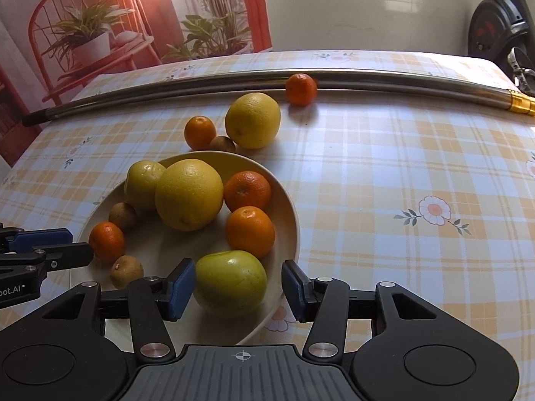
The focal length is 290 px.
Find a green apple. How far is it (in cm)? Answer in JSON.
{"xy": [230, 281], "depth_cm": 13.9}
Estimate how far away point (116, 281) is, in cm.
20.4
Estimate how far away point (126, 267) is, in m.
0.210
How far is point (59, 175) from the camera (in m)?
0.371
